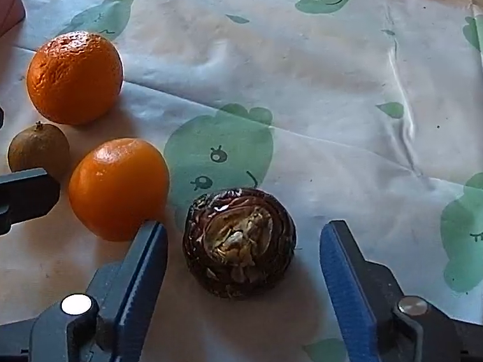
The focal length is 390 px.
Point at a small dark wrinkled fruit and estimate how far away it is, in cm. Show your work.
Pixel: (241, 236)
Edges: (183, 243), (295, 243)
Apparent size = 295 − 183 = 112 px
Actual size ≈ 3.5 cm
Depth = focal length × actual size ÷ apparent size = 390 × 3.5 ÷ 112 = 12.2 cm
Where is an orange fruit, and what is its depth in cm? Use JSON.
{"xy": [117, 190], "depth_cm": 11.6}
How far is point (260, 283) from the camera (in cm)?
11.1
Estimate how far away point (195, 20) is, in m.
0.220
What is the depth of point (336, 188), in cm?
14.7
